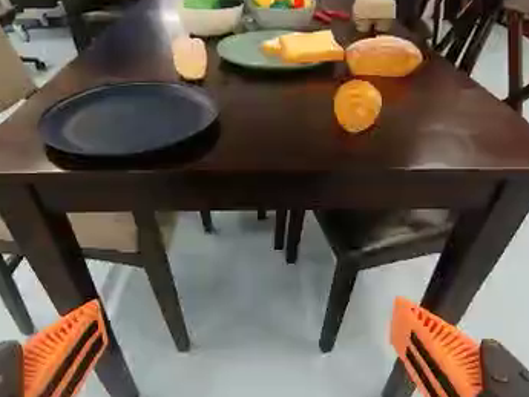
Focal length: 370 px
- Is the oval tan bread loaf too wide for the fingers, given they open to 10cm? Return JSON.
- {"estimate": false}
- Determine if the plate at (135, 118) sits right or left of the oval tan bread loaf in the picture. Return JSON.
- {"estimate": "left"}
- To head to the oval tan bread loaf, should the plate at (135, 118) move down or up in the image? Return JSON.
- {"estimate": "up"}
